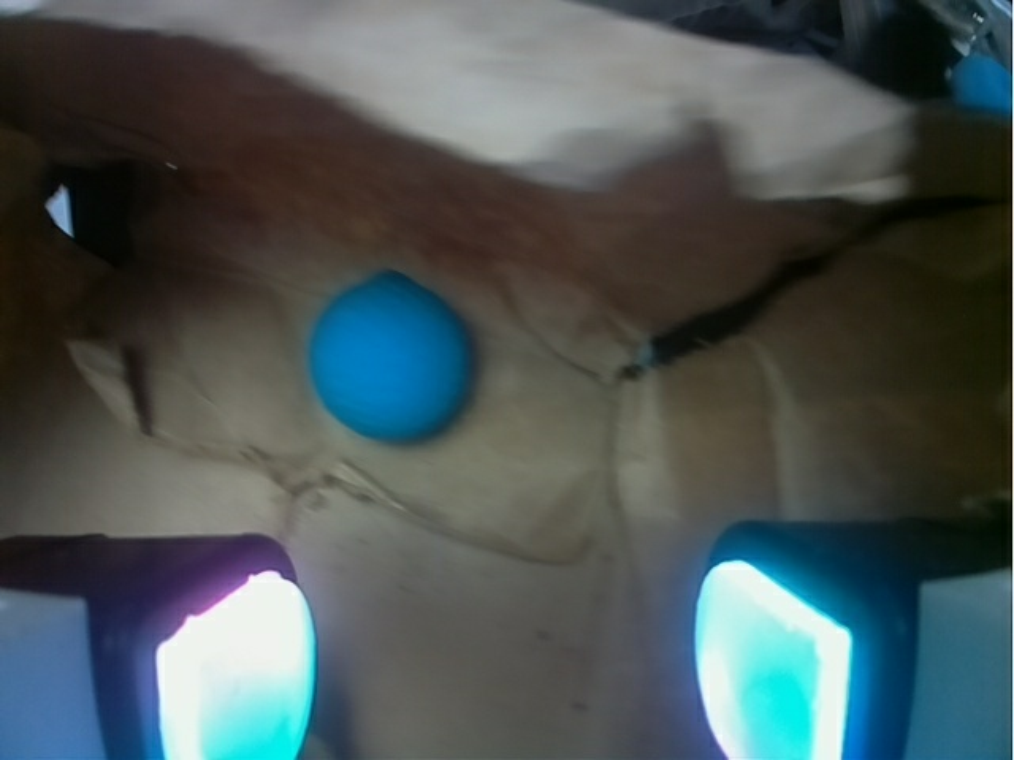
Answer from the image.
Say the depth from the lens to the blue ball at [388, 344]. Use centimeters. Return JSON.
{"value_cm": 12.5}
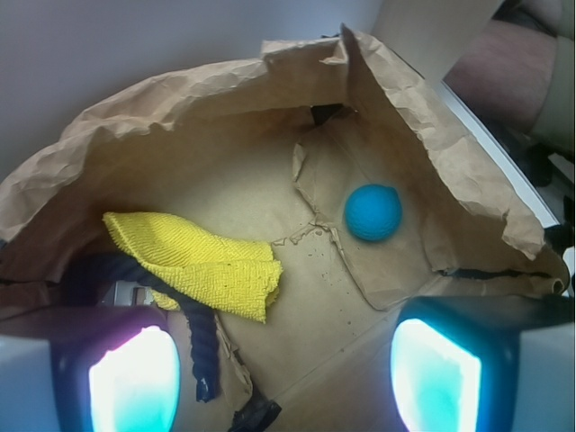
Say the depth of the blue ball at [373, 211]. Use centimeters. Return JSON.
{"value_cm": 20.8}
